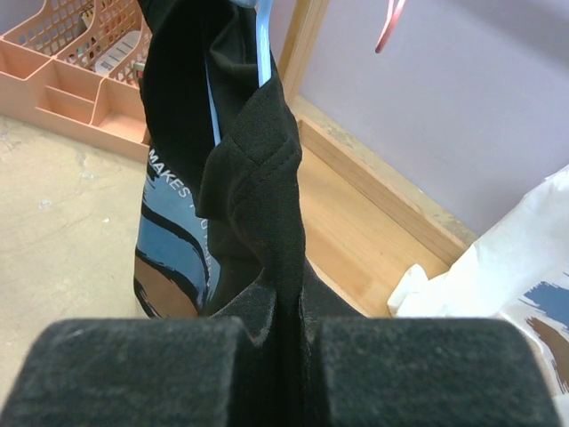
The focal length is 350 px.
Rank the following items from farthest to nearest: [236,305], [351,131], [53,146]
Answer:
[351,131], [53,146], [236,305]

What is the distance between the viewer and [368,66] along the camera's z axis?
0.63 metres

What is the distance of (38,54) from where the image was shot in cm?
51.0

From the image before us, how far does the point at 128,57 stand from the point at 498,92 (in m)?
0.58

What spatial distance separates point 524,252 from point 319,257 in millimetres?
286

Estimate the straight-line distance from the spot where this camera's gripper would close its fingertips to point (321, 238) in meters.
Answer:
0.41

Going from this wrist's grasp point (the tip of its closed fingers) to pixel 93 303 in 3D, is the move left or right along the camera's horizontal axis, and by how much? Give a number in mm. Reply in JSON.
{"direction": "left", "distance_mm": 238}

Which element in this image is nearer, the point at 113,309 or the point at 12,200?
the point at 113,309

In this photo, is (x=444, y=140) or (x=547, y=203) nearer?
(x=547, y=203)

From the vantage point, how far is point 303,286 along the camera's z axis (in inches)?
3.94

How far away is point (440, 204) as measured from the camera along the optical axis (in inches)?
26.55

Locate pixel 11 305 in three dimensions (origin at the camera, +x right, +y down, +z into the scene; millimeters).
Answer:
(-323, 101, 398)

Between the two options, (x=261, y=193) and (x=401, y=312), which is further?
(x=401, y=312)

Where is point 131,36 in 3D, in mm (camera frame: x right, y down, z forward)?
(-311, -353, 673)

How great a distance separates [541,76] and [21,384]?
61.7cm

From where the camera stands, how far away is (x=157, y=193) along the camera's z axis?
1.157 feet

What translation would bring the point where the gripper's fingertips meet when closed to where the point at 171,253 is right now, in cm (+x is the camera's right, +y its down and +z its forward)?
(-12.6, 2.2, 22.1)

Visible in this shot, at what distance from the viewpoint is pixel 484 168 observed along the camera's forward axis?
588mm

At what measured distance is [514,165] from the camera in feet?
1.82

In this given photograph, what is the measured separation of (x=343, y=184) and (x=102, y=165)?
1.302 feet

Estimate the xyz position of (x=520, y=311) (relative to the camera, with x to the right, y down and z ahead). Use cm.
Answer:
(31.3, 12.7, 47.0)

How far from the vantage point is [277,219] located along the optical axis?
0.10 meters

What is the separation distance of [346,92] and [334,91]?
0.03 metres

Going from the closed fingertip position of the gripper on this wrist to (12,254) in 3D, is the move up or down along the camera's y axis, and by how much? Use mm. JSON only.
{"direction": "down", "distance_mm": 30}

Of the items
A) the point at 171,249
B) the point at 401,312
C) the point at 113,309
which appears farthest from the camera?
the point at 401,312

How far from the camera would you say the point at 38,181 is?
0.49m

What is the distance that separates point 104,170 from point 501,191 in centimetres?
64.5
